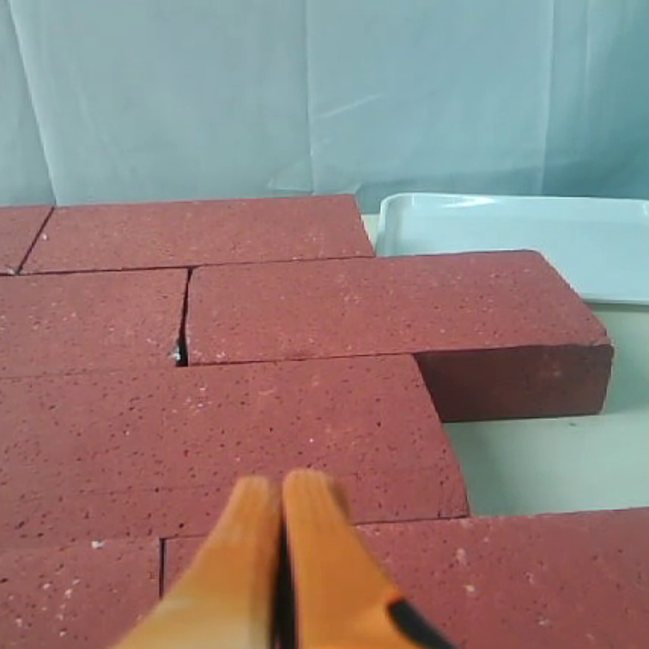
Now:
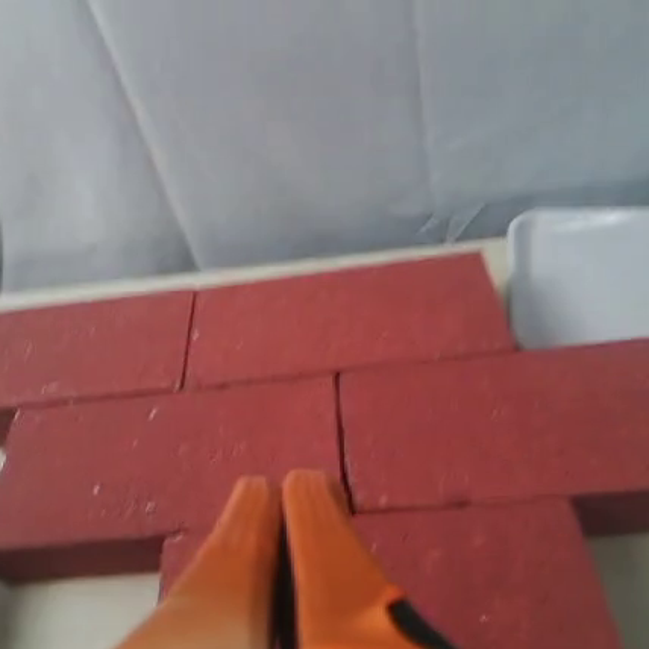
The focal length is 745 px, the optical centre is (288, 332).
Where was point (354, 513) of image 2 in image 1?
[188, 365]
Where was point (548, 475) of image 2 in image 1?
[394, 339]
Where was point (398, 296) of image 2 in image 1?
[263, 219]
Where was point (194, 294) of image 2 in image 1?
[51, 209]
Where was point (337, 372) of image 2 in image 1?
[190, 267]
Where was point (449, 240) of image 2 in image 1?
hidden
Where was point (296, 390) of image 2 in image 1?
[143, 277]
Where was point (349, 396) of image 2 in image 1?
[199, 283]
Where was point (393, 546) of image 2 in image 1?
[223, 388]
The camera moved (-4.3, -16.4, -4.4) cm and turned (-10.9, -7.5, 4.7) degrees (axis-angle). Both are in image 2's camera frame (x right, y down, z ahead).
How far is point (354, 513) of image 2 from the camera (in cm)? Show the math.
Match in image 1: (188, 365)
Lens distortion: small
Without the rotation = (188, 365) rotated by (10.9, 7.5, -4.7) degrees = (283, 227)
Shift in y = 227 - 513 = -286 px
Pixels from centre = 227 - 332 = -105 px
Depth = (focal length × move down - pixels from centre × move ahead) / shift = (745 × (-16.4) - (-105) × (-4.4)) / (-286) = (-12218 - 462) / (-286) = -12680 / (-286) = 44.3 cm
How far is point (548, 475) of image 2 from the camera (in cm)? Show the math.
Match in image 1: (394, 339)
Lens distortion: small
Without the rotation = (394, 339) rotated by (10.9, 7.5, -4.7) degrees = (493, 181)
Shift in y = 181 - 475 = -294 px
Pixels from centre = 181 - 332 = -151 px
Depth = (focal length × move down - pixels from centre × move ahead) / shift = (745 × (-16.4) - (-151) × (-4.4)) / (-294) = (-12218 - 664.4) / (-294) = -12882.4 / (-294) = 43.8 cm
